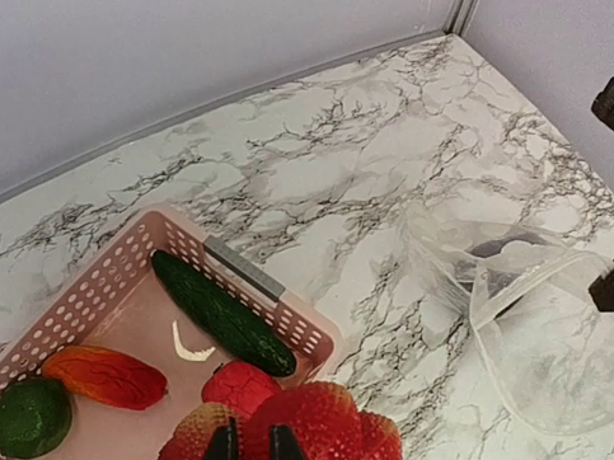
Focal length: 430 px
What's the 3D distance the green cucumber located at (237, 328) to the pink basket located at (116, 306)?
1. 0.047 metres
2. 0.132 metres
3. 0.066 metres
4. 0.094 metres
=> 2
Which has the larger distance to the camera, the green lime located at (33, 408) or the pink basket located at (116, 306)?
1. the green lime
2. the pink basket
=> 2
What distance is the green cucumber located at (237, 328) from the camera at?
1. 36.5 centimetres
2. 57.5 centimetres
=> 1
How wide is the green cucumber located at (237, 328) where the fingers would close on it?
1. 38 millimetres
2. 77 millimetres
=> 1
